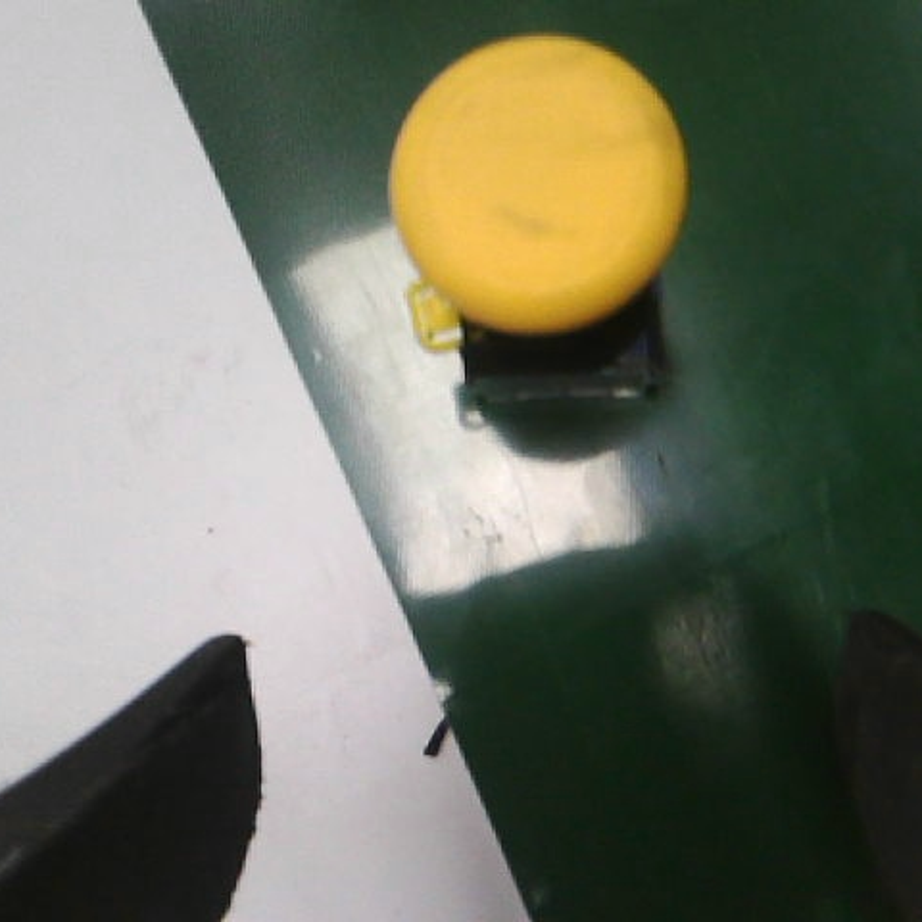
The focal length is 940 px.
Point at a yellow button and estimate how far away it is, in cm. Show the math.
Location: (540, 173)
Endpoints: (434, 288), (644, 77)
Size in pixels = sqrt((644 - 434)^2 + (288 - 77)^2) = 298 px
Physical size ≈ 3.6 cm
Distance = focal length * physical size / size in pixels = 940 * 3.6 / 298 = 11.4 cm
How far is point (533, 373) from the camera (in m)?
0.160
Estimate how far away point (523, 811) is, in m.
0.178
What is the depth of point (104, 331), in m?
0.268
